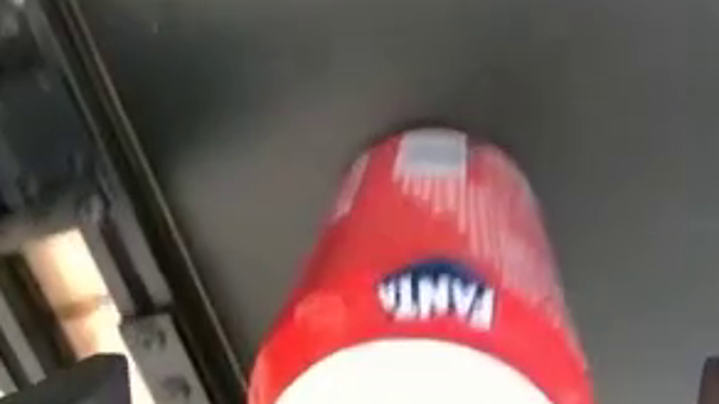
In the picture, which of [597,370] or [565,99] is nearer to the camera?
[565,99]

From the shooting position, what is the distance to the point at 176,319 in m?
0.261

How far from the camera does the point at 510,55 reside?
0.237m

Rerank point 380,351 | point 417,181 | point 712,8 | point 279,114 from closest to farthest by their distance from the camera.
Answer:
point 380,351, point 417,181, point 712,8, point 279,114

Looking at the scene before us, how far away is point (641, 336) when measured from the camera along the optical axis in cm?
26.0

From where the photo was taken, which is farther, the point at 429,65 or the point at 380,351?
the point at 429,65

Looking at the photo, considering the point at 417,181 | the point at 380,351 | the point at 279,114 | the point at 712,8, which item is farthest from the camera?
the point at 279,114

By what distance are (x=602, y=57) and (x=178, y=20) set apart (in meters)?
0.127

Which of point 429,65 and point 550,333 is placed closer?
point 550,333

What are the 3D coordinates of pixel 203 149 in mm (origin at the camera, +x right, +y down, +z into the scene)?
(-51, -17, 260)

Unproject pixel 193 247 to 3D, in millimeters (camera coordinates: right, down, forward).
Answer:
(-57, 16, 271)

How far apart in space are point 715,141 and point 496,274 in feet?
0.395

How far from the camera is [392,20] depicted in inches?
9.39

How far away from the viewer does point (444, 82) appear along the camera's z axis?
0.795 feet

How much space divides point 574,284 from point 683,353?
43mm

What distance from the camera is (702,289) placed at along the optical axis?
0.252 metres

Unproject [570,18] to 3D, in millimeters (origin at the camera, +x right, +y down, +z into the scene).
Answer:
(60, -52, 231)

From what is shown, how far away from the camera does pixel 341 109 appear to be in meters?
0.249

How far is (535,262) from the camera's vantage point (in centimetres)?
17.3

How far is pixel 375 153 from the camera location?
0.231 m

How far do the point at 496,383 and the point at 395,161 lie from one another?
0.095 metres

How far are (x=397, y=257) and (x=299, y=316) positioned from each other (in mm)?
22
